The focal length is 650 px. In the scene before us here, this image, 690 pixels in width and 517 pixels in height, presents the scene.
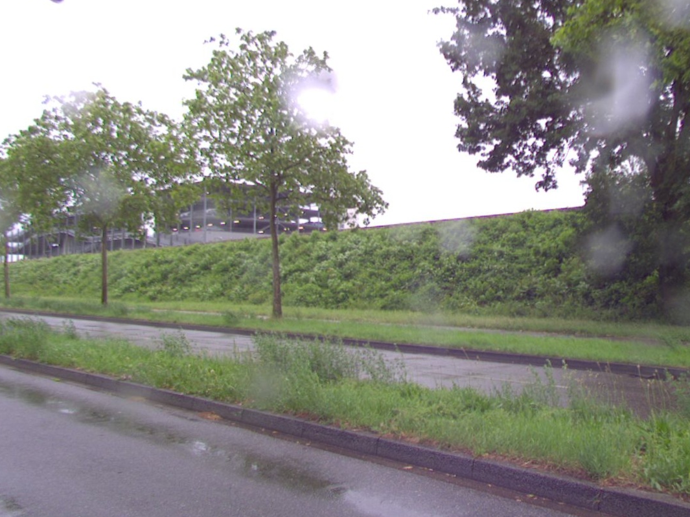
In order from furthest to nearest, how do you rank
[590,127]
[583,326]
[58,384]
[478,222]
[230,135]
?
[478,222] > [230,135] > [583,326] > [590,127] > [58,384]

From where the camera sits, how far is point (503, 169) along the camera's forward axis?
25.3m

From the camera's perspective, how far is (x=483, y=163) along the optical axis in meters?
24.3

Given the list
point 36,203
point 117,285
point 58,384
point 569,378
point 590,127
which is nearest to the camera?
point 58,384

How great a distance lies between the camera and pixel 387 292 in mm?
37009

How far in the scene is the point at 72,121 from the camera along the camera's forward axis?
32.9 meters

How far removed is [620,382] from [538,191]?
40.5ft

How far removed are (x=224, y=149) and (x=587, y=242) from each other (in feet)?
43.2

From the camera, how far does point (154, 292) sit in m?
54.7

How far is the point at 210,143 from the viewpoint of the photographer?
26.2 meters

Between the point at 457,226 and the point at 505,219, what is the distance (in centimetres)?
302

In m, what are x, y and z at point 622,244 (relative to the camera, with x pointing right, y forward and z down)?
(10.45, 23.26, -0.53)

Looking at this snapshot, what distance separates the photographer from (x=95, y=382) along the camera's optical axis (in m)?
9.47

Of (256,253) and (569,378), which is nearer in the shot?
(569,378)

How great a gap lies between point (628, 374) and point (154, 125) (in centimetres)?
2969

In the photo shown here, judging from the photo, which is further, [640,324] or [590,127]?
[640,324]

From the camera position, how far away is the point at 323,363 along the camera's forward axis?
8320mm

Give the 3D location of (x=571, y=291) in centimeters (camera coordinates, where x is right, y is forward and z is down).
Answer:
(1009, 2781, 142)

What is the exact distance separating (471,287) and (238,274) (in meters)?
24.6

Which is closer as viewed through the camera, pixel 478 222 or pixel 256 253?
pixel 478 222

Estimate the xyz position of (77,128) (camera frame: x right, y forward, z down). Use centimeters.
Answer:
(-1324, 3476, -636)

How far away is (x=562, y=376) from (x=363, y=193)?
13.7 m

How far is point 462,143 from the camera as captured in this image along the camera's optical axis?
81.6 feet
